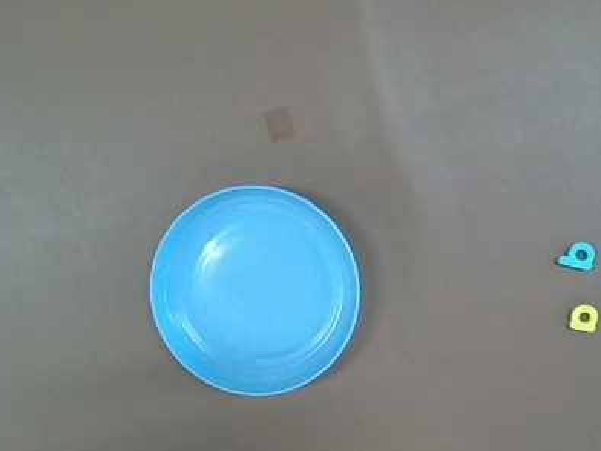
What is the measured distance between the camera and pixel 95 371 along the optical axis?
0.606 meters

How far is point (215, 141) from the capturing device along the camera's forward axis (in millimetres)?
585

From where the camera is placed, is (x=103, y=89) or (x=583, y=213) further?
(x=103, y=89)

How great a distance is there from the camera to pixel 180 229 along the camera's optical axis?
0.571m

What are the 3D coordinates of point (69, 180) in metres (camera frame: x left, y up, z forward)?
(0.222, 0.043, 0.605)

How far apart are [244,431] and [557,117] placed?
42.9cm

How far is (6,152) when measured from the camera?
24.13 inches

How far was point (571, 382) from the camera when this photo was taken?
54.4 cm

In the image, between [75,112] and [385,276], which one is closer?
[385,276]

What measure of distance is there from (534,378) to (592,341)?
0.066m

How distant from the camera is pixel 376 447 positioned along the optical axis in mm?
570

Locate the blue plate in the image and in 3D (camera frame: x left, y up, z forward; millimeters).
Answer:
[255, 292], at (43, -65, 578)

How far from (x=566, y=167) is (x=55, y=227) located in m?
0.496

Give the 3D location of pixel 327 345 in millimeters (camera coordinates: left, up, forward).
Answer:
(-26, -115, 560)

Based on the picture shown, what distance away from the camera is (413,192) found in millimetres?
561

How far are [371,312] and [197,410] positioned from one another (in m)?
0.201

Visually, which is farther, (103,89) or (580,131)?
(103,89)

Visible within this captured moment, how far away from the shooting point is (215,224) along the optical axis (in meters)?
0.578
